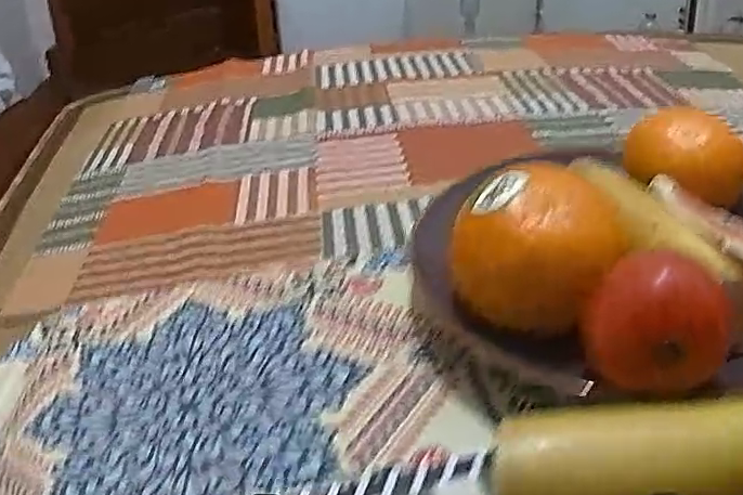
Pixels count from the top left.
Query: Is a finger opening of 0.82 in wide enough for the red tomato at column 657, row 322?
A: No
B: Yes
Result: A
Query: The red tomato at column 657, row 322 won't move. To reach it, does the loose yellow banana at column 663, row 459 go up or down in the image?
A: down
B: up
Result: B
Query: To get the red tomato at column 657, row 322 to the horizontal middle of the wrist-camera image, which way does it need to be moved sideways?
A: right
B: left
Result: B
